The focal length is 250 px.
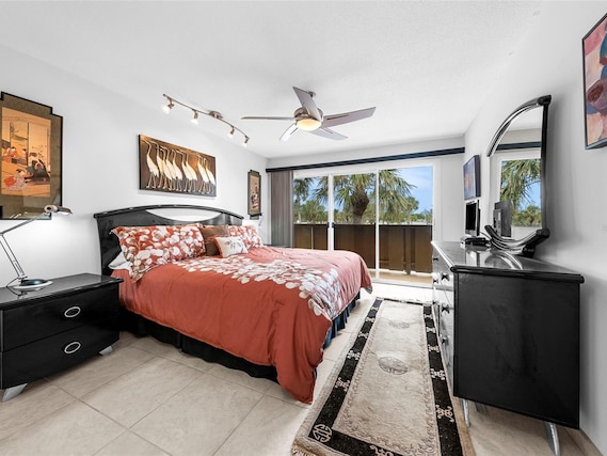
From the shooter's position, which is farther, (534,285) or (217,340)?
(217,340)

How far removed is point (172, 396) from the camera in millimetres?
1615

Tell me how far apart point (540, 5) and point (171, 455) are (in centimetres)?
329

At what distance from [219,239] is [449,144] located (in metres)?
3.77

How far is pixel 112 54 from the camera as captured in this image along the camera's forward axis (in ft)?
6.61

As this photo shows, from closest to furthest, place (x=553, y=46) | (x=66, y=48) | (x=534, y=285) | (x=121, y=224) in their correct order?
(x=534, y=285)
(x=553, y=46)
(x=66, y=48)
(x=121, y=224)

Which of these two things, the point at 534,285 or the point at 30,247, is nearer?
the point at 534,285

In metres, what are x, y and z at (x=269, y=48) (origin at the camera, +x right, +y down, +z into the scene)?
(-0.27, -1.37, 1.94)

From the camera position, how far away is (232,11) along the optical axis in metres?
1.60

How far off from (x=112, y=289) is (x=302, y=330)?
168cm

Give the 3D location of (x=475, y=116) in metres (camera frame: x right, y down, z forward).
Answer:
(2.18, -1.41, 3.27)

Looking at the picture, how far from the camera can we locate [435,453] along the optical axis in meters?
1.25

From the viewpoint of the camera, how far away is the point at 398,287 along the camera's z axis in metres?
4.20

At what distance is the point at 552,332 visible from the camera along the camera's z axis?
122 centimetres

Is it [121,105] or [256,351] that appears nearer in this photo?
[256,351]

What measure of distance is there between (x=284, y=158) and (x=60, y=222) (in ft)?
12.4

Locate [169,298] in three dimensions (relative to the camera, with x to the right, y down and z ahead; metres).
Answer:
(-1.12, 0.58, 2.08)

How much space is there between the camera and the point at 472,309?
135 cm

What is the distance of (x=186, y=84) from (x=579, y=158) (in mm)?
2971

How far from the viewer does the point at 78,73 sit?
2.29 meters

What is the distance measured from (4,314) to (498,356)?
280cm

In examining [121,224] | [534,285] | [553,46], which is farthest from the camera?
[121,224]

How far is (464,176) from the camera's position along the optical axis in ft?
12.3
